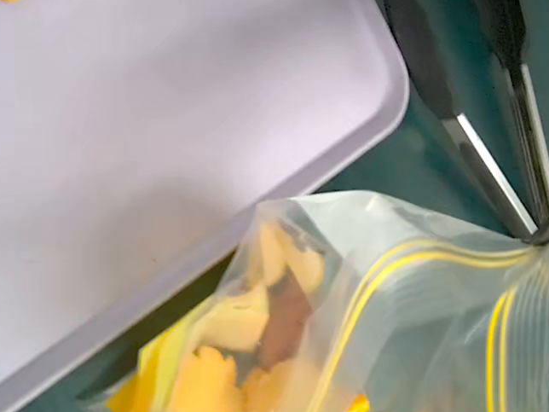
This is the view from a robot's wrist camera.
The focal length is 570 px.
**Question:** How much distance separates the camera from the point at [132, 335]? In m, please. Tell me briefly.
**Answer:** Relative to the camera, the point at [132, 335] sits at a depth of 0.28 m.

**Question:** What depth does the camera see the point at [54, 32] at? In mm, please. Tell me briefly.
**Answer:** The point at [54, 32] lies at roughly 270 mm from the camera.

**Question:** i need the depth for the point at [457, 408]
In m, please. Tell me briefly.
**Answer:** Measured from the camera, the point at [457, 408] is 0.20 m away.

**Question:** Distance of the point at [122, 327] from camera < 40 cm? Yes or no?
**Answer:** Yes.

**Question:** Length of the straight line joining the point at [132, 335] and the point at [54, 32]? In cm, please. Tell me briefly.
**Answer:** The Euclidean distance from the point at [132, 335] to the point at [54, 32] measures 14 cm.

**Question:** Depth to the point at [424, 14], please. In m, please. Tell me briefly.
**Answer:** Looking through the camera, the point at [424, 14] is about 0.36 m away.

